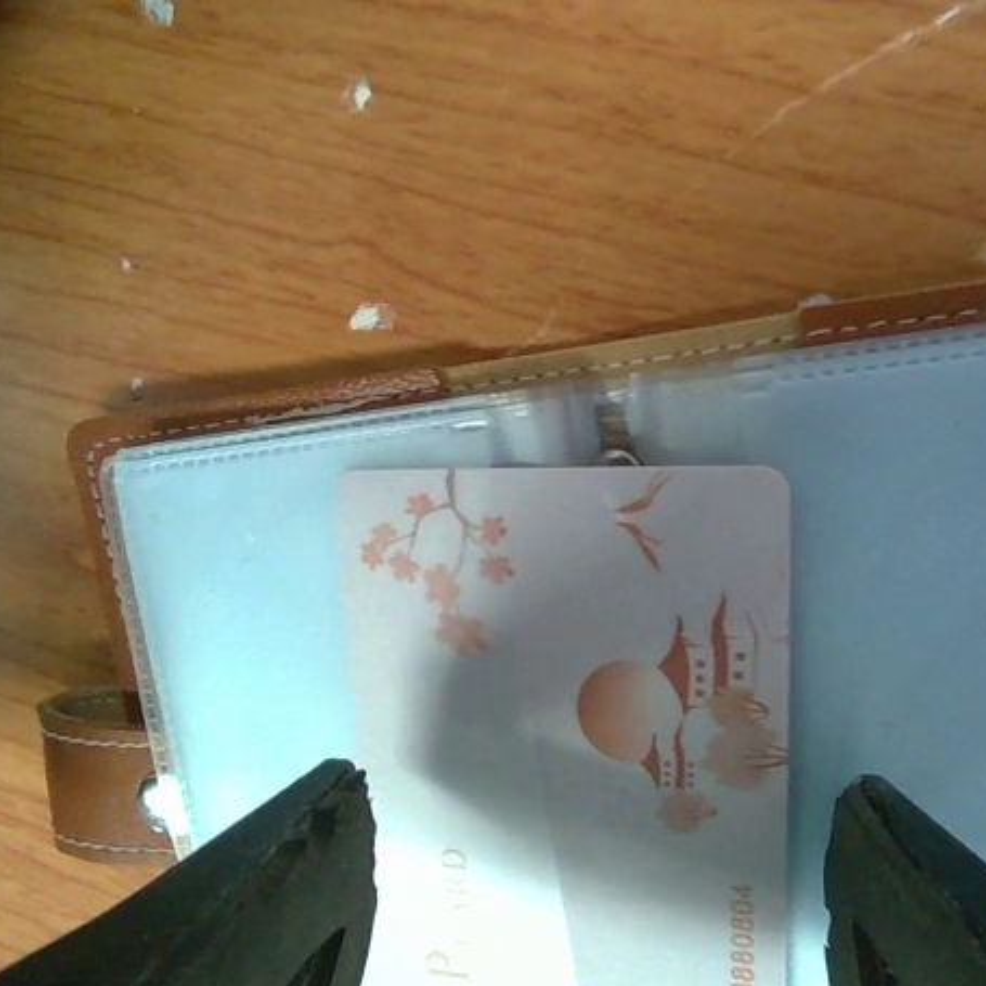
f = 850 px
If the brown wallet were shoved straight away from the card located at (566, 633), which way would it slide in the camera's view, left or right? left
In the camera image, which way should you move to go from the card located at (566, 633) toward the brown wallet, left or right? left
